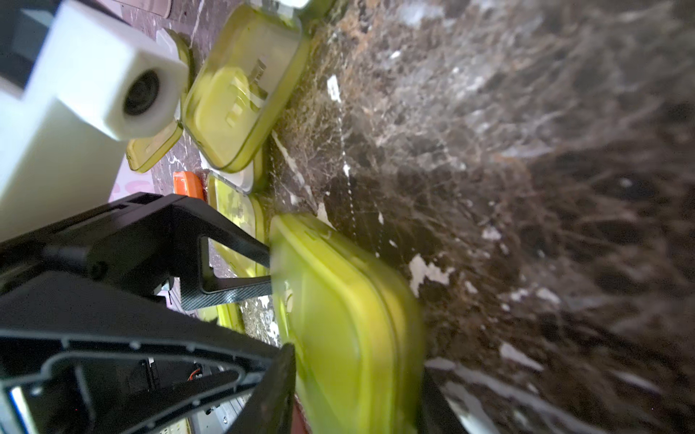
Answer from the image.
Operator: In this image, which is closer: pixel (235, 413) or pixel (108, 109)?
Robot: pixel (108, 109)
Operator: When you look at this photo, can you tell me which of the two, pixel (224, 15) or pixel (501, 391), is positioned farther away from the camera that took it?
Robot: pixel (224, 15)
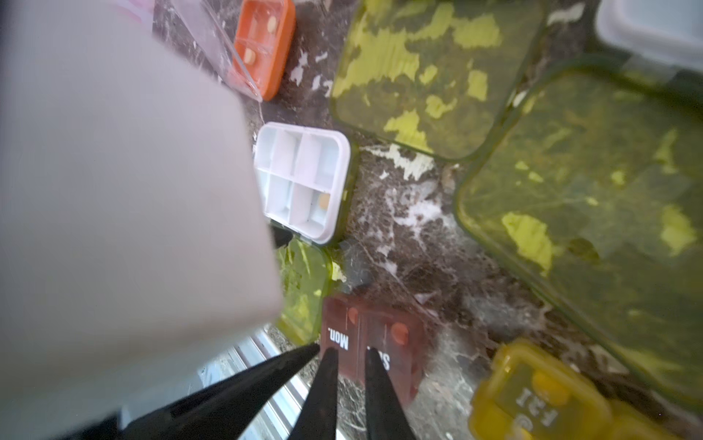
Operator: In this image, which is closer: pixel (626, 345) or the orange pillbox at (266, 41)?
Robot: pixel (626, 345)
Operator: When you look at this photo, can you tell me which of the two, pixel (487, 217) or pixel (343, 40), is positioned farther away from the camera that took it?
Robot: pixel (343, 40)
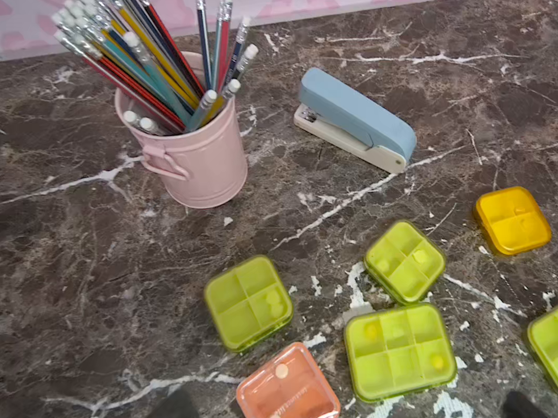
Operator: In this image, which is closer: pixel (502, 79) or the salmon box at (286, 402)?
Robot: salmon box at (286, 402)
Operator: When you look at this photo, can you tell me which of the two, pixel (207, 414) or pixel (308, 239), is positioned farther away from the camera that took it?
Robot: pixel (308, 239)
